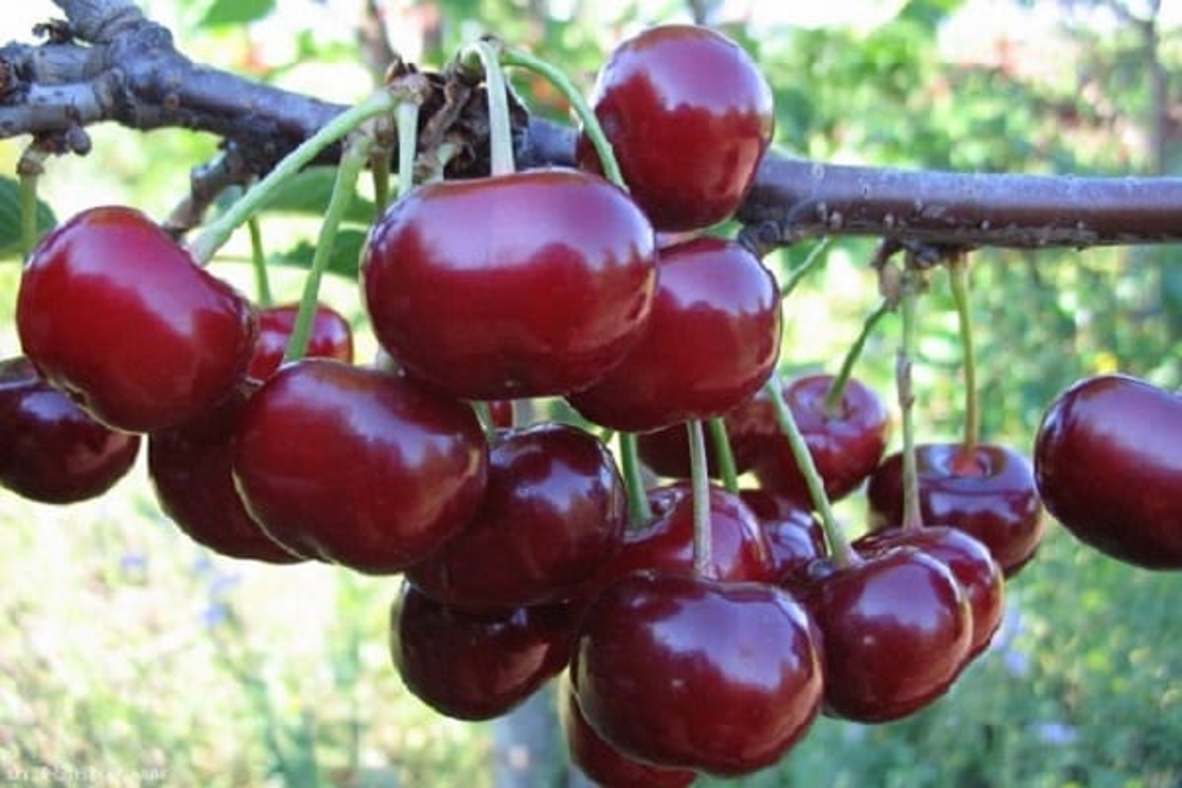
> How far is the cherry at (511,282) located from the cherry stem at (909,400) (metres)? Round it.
0.08 metres
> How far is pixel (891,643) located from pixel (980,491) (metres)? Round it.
0.04 metres
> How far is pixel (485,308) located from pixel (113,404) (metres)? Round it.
0.03 metres
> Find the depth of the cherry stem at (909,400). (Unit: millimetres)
247 millimetres
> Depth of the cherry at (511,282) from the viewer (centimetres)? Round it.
18 centimetres
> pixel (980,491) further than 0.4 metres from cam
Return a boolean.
False
